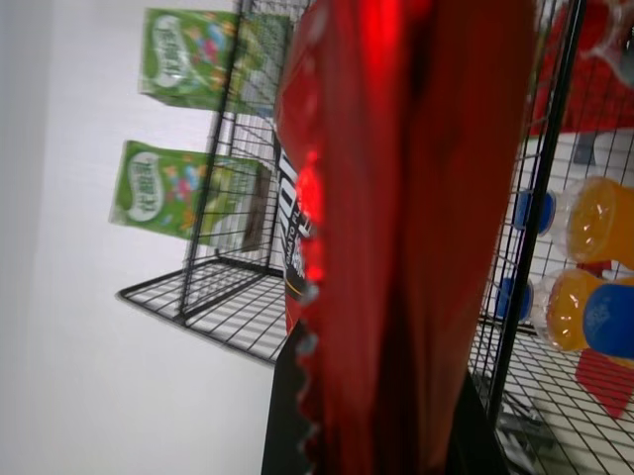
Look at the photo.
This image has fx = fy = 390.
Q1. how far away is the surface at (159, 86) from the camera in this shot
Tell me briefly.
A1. Close to 302 mm.

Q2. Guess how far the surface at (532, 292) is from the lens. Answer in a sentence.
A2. It's about 288 mm away.

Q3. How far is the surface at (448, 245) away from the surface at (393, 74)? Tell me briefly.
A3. Just about 26 mm.

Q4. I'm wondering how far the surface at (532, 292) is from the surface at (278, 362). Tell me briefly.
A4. approx 272 mm

